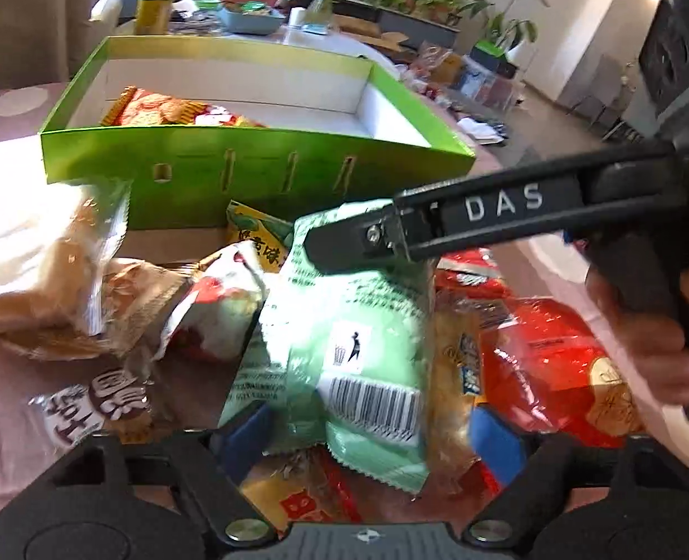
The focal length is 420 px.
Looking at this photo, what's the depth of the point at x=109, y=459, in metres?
About 0.076m.
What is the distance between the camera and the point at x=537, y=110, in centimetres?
About 334.9cm.
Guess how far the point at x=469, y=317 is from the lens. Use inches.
About 7.6in.
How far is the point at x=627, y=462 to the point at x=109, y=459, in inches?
About 4.5in.
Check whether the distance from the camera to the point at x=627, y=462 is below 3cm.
Nope.
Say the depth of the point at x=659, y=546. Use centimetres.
About 4.1cm.
